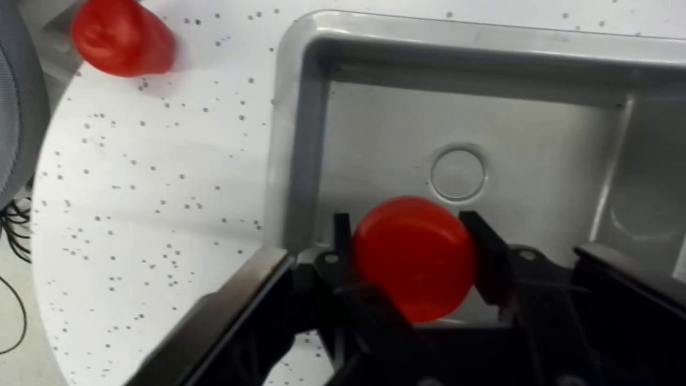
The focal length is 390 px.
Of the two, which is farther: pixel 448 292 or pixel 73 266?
pixel 73 266

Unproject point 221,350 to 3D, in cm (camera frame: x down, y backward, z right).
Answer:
(3.2, -8.1, -2.5)

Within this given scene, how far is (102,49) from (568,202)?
0.307 metres

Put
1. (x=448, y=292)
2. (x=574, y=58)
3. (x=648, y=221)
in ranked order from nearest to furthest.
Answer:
(x=448, y=292), (x=574, y=58), (x=648, y=221)

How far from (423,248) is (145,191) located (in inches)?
7.68

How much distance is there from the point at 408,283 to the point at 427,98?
0.601 feet

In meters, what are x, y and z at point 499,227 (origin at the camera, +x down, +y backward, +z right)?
(0.025, -0.297, 0.119)

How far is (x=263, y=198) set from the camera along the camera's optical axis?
247 mm

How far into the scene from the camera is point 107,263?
26.8cm

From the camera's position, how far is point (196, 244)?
25.8cm

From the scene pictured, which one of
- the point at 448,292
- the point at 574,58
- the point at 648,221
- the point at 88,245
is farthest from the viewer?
the point at 88,245

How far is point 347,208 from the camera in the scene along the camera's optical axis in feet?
1.014

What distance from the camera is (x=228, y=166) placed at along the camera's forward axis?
24.6cm

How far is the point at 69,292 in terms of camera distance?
277 millimetres

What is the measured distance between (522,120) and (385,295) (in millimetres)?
234

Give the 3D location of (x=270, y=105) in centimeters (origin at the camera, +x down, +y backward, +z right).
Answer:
(-5.3, -23.6, -4.3)

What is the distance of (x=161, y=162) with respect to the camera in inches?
9.80

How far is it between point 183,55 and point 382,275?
183 millimetres

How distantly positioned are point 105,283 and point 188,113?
0.135 metres

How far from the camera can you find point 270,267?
115 mm

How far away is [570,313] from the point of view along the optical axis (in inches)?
3.37

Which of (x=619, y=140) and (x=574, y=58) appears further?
(x=619, y=140)

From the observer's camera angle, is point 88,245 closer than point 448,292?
No
